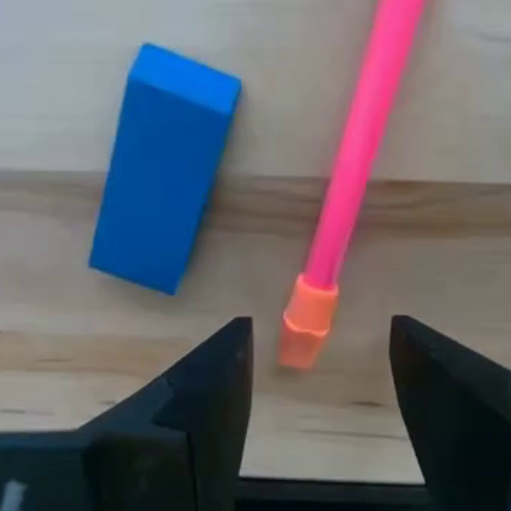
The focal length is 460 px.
Would the pink pencil at [354, 154] have to shift right in the image to move horizontally toward the blue eraser at [165, 168]?
no
Taking x to grow rightward, would the offset dx = x_object - x_centre for the pink pencil at [354, 154] be negative or positive?
positive
Would the blue eraser at [165, 168] sit on the left once the photo is rotated through 180 degrees?
no
